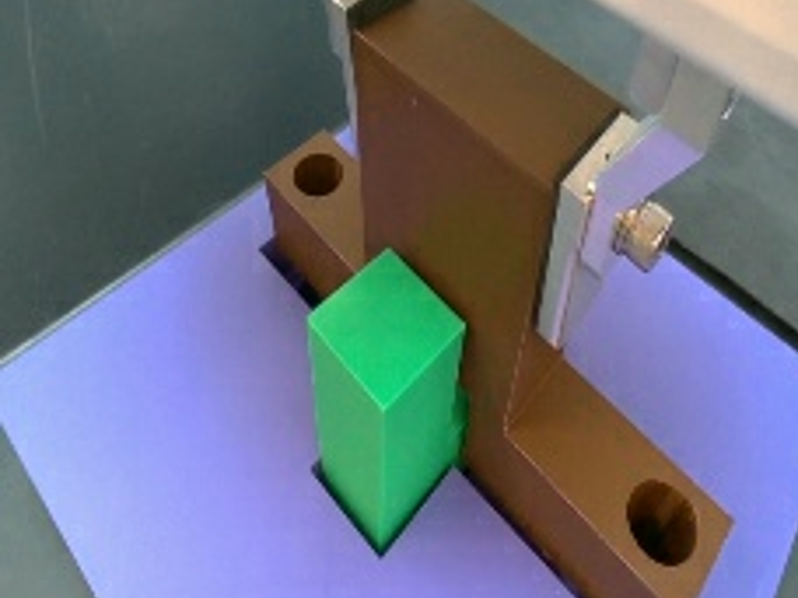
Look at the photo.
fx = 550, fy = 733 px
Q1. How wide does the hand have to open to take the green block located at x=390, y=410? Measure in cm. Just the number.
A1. 4.3

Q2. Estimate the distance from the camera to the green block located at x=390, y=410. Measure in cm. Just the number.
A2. 13.2

